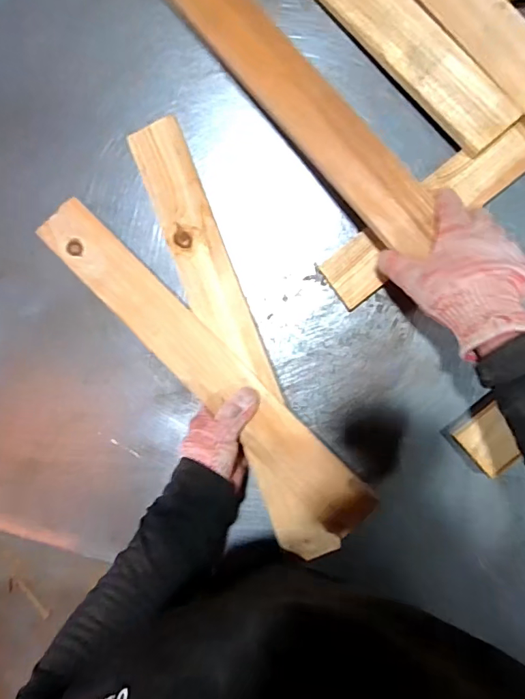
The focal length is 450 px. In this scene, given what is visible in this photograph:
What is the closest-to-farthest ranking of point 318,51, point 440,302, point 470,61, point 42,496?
point 440,302 < point 470,61 < point 318,51 < point 42,496

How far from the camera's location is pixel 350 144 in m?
0.438

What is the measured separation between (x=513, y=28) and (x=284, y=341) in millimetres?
383

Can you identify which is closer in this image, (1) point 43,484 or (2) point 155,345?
(2) point 155,345

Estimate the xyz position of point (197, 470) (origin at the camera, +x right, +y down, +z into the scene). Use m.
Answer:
(-0.062, 0.115, 0.426)

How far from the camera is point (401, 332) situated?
50.0 centimetres

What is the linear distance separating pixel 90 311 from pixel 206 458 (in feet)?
0.734

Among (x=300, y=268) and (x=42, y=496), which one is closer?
(x=300, y=268)

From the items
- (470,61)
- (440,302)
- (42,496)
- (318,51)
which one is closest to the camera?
(440,302)

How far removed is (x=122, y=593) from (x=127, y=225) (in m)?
0.377

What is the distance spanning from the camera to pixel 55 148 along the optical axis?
20.69 inches

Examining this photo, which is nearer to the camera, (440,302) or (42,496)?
(440,302)

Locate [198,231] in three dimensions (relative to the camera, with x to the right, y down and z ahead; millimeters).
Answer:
(-70, -128, 489)

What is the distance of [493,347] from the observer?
35.9 centimetres

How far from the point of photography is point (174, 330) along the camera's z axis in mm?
488

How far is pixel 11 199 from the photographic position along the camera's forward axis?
1.731ft

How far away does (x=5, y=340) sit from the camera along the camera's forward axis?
542 mm

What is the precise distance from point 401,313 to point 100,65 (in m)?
0.449

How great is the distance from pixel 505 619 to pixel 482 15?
0.643 m

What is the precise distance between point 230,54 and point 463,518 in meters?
0.556

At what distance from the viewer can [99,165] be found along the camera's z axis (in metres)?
0.522

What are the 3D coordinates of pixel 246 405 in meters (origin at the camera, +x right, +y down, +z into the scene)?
(-0.016, 0.056, 0.455)

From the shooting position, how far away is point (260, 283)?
0.510 metres
